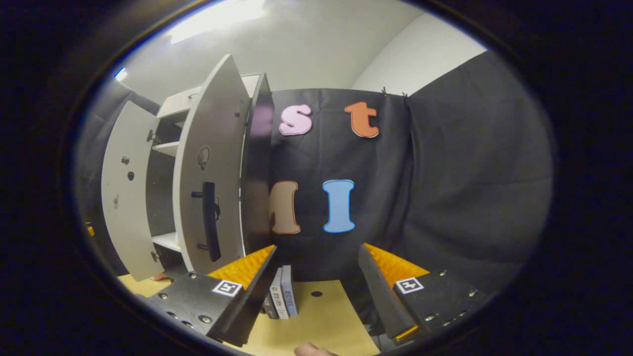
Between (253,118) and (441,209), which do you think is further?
(441,209)

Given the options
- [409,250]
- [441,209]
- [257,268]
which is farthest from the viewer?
[409,250]

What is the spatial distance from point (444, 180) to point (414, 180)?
8.45 inches

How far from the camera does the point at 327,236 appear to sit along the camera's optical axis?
81.4cm

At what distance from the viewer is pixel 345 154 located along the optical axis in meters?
0.850

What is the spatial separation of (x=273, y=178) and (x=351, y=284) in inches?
34.64

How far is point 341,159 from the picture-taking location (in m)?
0.848

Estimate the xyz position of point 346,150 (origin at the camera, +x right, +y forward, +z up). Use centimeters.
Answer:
(16.6, 85.1, 19.9)

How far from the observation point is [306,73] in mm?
1698

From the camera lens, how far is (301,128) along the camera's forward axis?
85.5 cm

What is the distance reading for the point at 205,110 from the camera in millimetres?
205

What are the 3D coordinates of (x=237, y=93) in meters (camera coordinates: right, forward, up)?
(-0.218, 0.327, 0.271)

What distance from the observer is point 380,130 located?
86.5 cm

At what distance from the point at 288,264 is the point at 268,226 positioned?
1.039 ft

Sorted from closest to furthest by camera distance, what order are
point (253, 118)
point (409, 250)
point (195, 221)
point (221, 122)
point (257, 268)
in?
point (257, 268), point (195, 221), point (221, 122), point (253, 118), point (409, 250)

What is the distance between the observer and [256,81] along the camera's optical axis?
0.453 meters

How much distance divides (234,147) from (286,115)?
1.968 ft

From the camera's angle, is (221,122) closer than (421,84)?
Yes

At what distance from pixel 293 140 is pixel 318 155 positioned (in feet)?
0.554

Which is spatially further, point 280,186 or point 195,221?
point 280,186

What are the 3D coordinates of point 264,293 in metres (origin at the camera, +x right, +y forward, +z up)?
(-0.039, 0.086, -0.096)

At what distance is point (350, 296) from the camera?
66.6 centimetres

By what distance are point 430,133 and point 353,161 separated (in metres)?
0.517
